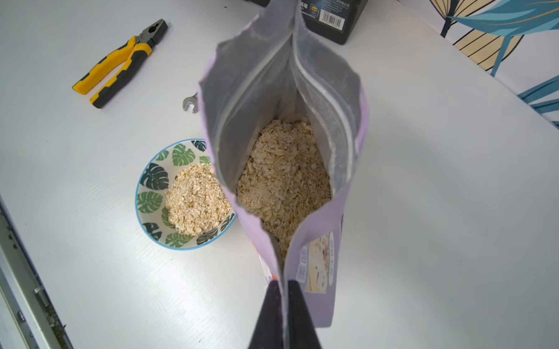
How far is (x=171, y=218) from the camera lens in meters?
0.26

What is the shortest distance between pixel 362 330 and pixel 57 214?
0.42 metres

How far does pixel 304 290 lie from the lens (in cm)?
11.8

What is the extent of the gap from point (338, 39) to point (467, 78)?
23.5cm

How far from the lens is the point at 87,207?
29.3cm

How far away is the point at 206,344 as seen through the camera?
254 millimetres

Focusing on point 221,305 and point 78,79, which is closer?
point 221,305

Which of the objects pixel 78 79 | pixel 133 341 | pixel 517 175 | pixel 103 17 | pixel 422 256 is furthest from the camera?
pixel 103 17

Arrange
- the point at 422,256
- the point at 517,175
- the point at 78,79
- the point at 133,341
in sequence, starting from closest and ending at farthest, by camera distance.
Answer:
the point at 133,341, the point at 422,256, the point at 517,175, the point at 78,79

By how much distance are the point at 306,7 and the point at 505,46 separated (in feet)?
1.12

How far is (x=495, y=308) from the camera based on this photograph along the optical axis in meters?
0.27

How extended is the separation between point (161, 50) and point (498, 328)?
62.0cm

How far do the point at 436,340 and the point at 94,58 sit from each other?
2.086 ft

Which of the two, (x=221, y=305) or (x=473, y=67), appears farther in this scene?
(x=473, y=67)

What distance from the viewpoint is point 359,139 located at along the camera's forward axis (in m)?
0.08

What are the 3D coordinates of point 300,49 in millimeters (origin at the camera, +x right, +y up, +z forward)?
(9, 50, 88)

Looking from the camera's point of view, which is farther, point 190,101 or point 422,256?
point 190,101

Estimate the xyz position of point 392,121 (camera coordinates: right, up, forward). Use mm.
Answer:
(183, 81, 335)

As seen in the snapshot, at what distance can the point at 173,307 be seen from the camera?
0.866 feet

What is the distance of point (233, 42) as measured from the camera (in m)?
0.08

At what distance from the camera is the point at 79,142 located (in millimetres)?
318

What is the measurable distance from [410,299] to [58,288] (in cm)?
44.2

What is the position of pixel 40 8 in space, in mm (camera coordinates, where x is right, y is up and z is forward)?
(-433, 282, 384)
